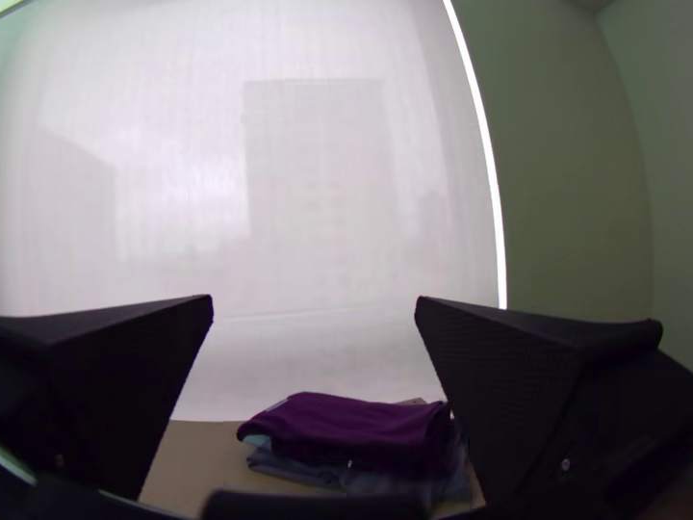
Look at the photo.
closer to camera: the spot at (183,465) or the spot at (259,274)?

The spot at (183,465)

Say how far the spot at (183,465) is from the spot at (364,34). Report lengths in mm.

Approximately 976 mm

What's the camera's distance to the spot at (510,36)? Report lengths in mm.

Approximately 647 mm

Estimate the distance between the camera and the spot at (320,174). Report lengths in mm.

Approximately 658 mm

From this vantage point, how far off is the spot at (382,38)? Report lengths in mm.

Approximately 682 mm

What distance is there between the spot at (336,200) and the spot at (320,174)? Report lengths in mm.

Approximately 63 mm

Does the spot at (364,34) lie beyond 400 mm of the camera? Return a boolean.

True

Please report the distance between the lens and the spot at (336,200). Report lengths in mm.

Approximately 667 mm

